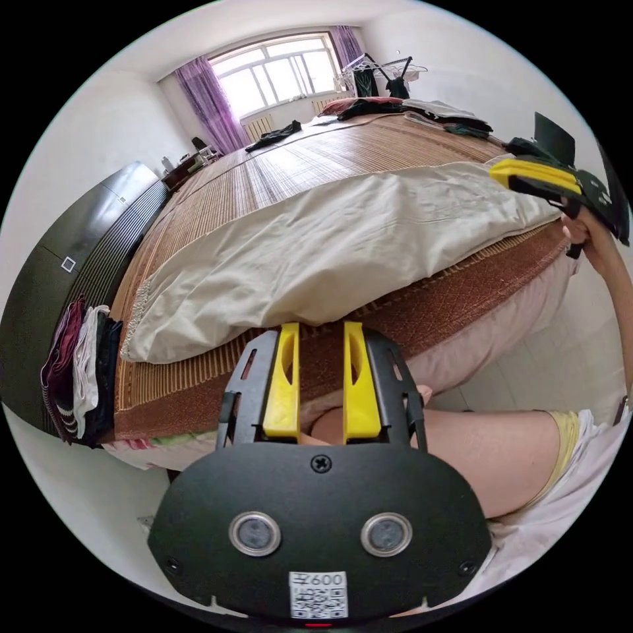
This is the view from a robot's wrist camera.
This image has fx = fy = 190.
Camera distance of point <324, 409>? Tell me briefly. Close to 0.224 meters.
Taking depth into account, what's the distance between point <438, 390> and point <324, 409>? Tell me briefly. Best guess: 0.171 meters.
How far into the scene is point <426, 325>, counting from the camera? Answer in a sentence. It's about 0.218 meters away.
Give the depth of point <349, 312> relative to the camera. Tell me briefly. Somewhere near 0.230 meters.
From this vantage point, how far off is point <410, 340>? Tell me briefly. Looks like 0.217 meters.
How far away from the viewer does point <438, 390> sit? Tell me briefly. About 0.234 meters.
